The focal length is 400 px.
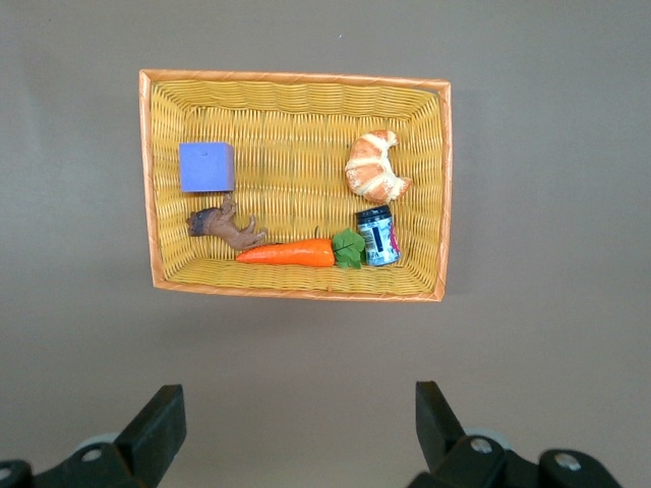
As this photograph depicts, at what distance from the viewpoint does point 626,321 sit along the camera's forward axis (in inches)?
23.12

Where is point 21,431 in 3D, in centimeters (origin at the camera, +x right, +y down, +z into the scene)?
(-47.9, 29.1, 61.2)

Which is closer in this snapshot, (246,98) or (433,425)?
(433,425)

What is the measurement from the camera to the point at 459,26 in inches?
21.30

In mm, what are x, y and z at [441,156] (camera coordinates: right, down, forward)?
(147, -116, 508)

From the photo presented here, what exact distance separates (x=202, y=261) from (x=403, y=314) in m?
0.304

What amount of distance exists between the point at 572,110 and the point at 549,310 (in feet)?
0.957

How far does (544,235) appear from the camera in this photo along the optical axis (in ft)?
1.880

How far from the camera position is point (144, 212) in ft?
1.889

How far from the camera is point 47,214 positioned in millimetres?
576

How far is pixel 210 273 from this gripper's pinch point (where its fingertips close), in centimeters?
41.1

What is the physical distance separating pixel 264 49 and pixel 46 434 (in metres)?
0.677

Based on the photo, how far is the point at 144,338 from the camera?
1.954ft

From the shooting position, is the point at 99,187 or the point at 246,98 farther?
the point at 99,187

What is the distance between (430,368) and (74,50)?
0.694 meters

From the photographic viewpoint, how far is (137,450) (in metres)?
0.114

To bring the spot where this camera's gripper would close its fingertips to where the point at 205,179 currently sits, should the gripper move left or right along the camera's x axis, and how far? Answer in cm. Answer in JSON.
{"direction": "left", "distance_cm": 14.7}

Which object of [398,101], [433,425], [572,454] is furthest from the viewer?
[398,101]

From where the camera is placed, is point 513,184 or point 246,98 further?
point 513,184

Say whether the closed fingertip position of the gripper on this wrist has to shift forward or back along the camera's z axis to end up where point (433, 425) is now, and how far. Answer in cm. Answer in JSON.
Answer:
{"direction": "back", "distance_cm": 4.2}

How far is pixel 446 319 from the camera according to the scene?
23.19 inches

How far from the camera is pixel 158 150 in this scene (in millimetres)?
510

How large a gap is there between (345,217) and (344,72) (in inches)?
7.96

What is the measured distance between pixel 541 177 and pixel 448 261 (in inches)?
7.08

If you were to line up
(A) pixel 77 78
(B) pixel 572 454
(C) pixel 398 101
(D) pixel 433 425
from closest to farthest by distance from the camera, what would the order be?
(B) pixel 572 454, (D) pixel 433 425, (C) pixel 398 101, (A) pixel 77 78

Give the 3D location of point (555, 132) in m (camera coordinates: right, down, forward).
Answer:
(0.324, -0.161, 0.555)

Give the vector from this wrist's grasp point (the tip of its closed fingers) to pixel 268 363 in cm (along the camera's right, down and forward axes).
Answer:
(-8.0, 12.0, 43.4)
